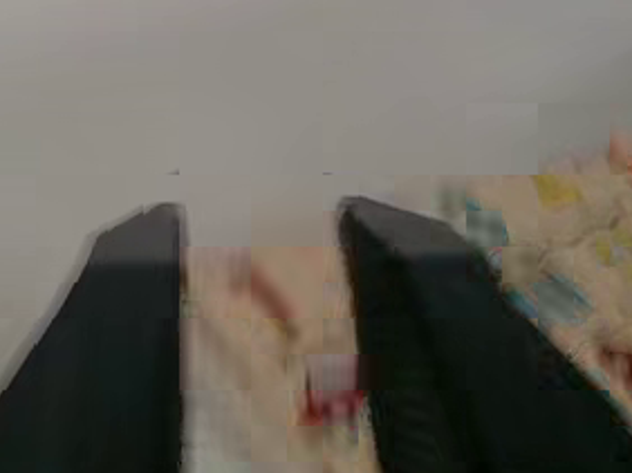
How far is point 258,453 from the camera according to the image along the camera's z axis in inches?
7.22

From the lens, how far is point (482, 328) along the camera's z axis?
76 millimetres

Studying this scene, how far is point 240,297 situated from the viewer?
8.21 inches

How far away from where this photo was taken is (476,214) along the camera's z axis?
0.847 ft

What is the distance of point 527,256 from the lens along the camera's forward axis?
0.251 m

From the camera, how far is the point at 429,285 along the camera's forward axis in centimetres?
7.9

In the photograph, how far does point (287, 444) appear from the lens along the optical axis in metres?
0.186
